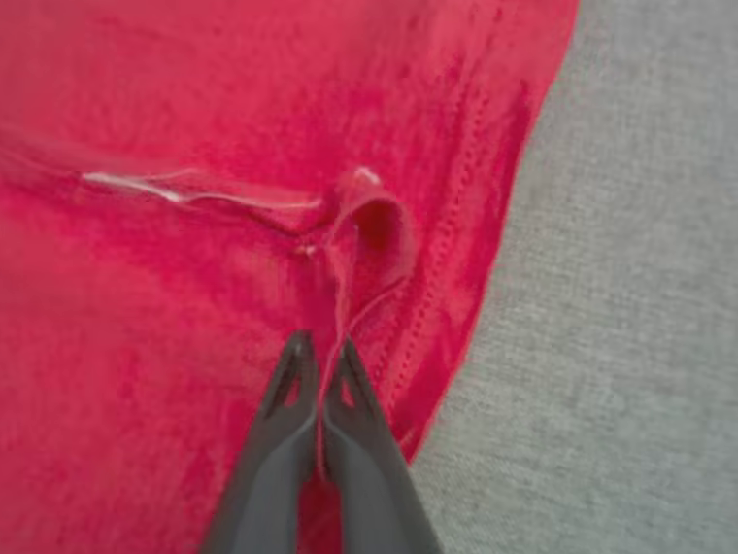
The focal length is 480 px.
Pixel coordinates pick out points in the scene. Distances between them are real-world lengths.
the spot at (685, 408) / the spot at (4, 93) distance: 7.8 inches.
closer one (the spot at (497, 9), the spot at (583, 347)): The spot at (583, 347).
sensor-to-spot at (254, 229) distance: 4.6 inches.
